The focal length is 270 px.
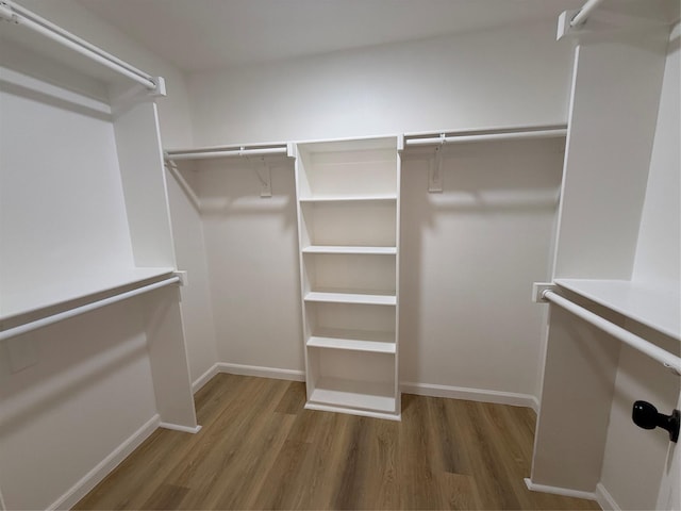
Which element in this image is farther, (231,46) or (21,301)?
(231,46)

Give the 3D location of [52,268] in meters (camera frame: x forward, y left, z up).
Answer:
(1.33, 1.39, -0.06)

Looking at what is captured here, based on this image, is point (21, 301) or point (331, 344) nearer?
point (21, 301)

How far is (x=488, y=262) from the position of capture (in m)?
1.95

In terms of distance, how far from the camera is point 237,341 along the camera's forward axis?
97.6 inches

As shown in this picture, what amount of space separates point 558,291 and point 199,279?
8.01 feet

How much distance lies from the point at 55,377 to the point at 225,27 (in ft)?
6.89

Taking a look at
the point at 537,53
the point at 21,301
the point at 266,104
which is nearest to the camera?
the point at 21,301

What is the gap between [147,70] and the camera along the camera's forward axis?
183cm

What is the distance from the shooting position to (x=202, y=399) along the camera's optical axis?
2213 millimetres

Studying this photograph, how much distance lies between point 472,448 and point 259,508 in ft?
4.21

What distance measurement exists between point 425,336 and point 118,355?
2055mm

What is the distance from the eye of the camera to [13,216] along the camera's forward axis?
1191 mm

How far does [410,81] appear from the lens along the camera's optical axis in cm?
186

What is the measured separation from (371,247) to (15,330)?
1755mm

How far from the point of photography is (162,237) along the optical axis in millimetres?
1663

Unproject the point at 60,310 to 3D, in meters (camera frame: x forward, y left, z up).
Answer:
(1.19, 1.22, -0.24)

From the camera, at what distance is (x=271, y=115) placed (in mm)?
2090

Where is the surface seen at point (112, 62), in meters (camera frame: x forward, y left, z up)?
(1.33, 1.10, 0.93)

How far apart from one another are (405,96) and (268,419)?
248 cm

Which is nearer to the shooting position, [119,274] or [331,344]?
[119,274]

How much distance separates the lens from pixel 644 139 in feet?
3.67

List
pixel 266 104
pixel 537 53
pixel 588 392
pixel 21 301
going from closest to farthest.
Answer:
pixel 21 301 < pixel 588 392 < pixel 537 53 < pixel 266 104
